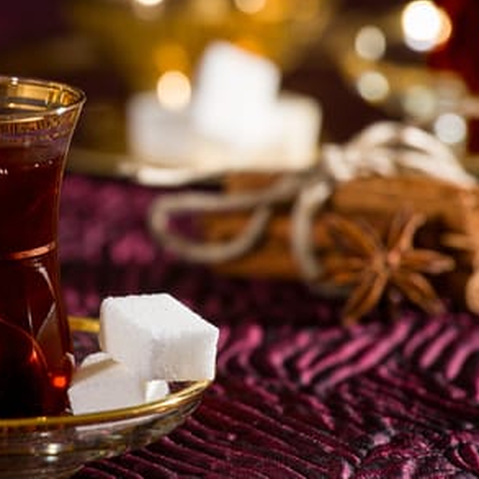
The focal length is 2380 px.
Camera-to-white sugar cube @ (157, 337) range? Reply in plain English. I'd say 543 millimetres.
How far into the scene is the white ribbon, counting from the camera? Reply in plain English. It's about 711 millimetres away.
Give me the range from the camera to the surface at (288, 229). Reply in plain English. Close to 716 millimetres.
